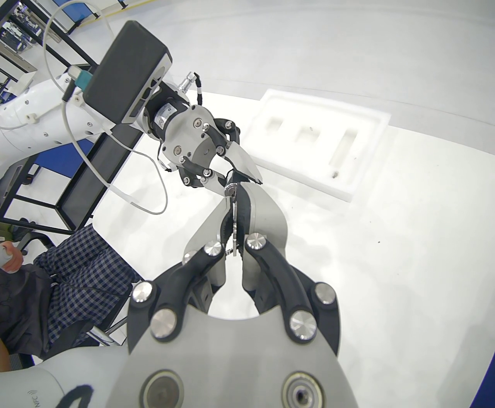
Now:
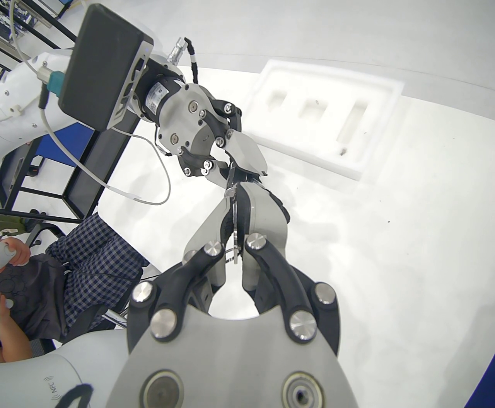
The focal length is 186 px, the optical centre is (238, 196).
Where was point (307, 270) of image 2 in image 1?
hidden
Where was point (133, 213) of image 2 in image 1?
[128, 226]
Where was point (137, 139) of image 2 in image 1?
[137, 155]
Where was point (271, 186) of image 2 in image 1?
hidden
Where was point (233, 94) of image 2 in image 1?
[233, 117]
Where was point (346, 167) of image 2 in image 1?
[338, 188]
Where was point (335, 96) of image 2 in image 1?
[328, 124]
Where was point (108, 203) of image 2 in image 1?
[103, 215]
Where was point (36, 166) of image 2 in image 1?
[31, 175]
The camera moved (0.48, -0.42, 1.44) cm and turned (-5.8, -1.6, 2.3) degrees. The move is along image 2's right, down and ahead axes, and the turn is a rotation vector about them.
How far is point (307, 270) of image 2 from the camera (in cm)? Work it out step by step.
In image 1: hidden, so can't triangulate
Depth by eye ≈ 35.0 cm
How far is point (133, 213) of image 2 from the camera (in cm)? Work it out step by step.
In image 1: (128, 226)
Lens distortion: small
Corrected for the turn = (128, 226) rotated by (5.8, 1.6, -2.3) degrees = (137, 211)
Parallax in x = 137 − 133 = 4 px, too small to triangulate
Depth by eye ≈ 56.2 cm
